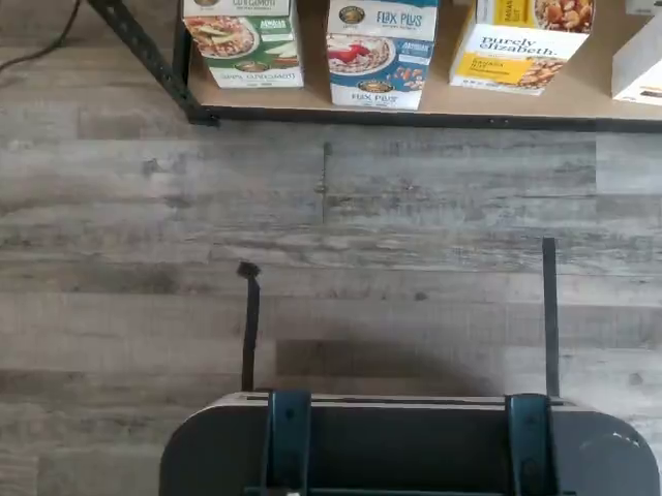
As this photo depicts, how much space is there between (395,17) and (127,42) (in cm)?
30.6

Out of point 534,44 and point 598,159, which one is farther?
point 598,159

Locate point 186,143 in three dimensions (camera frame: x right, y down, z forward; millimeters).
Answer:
(-245, -186, 1001)

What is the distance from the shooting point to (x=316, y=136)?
3.252 ft

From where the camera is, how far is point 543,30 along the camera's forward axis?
2.331 feet

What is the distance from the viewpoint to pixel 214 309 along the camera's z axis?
38.57 inches

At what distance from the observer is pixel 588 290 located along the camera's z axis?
3.136 ft

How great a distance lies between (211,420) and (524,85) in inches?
23.90

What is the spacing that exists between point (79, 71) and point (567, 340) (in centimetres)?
88.4

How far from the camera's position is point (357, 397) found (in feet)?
2.267

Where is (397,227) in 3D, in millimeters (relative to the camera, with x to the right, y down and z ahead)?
(91, -49, 972)

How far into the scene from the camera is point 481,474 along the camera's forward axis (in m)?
0.619

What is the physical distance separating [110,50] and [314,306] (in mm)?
536

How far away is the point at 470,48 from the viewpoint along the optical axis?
776mm

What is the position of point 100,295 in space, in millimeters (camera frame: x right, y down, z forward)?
(-377, 56, 989)

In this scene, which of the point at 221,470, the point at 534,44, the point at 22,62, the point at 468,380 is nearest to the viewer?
the point at 221,470

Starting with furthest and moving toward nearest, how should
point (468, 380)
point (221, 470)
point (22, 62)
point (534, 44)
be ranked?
point (22, 62) → point (468, 380) → point (534, 44) → point (221, 470)

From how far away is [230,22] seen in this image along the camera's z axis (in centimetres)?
72.6

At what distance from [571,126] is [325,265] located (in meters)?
0.429

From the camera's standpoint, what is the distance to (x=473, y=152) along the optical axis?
97.9cm

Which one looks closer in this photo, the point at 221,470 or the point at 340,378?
the point at 221,470

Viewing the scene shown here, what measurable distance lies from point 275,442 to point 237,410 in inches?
2.11
